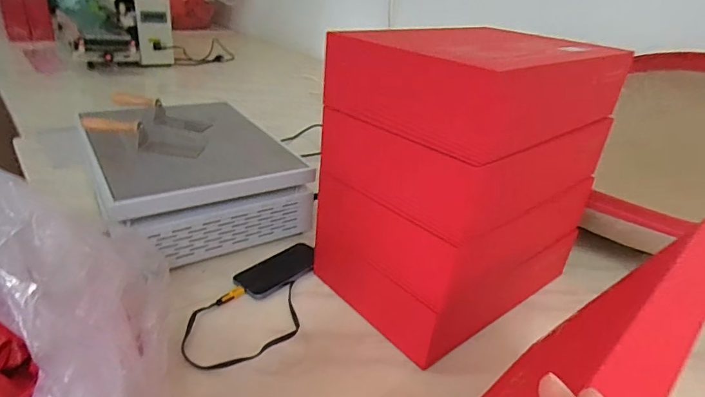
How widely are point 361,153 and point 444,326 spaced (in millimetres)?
231

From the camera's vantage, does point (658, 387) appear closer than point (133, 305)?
Yes

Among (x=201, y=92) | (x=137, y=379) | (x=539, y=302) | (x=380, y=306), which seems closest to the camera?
(x=137, y=379)

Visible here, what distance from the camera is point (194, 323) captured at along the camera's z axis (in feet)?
1.876

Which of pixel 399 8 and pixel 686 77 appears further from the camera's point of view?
pixel 399 8

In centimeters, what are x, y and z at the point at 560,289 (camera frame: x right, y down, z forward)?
(33.2, 14.5, 70.0)

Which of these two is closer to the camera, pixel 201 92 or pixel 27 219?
pixel 27 219

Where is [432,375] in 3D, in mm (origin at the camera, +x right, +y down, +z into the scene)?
(99, 219, 545)

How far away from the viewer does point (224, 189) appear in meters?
0.652

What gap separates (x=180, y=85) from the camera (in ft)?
6.167

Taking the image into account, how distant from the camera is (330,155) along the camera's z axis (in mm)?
584

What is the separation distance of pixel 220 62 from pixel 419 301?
1813 millimetres

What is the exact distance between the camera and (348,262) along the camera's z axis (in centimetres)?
61.1

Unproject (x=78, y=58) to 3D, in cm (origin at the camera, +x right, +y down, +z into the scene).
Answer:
(-104.9, -53.8, 168.7)

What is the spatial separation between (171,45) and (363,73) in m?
1.597

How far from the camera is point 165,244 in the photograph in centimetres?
64.2

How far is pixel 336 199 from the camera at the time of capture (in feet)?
1.957

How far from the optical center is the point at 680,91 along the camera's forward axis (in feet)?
3.916

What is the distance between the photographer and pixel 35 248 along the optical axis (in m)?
0.325

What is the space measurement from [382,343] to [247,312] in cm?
18.9

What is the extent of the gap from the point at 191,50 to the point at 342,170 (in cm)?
162.1

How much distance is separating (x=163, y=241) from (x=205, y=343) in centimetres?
17.8

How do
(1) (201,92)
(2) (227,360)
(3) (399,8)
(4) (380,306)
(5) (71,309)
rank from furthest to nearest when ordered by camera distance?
(1) (201,92), (3) (399,8), (4) (380,306), (2) (227,360), (5) (71,309)
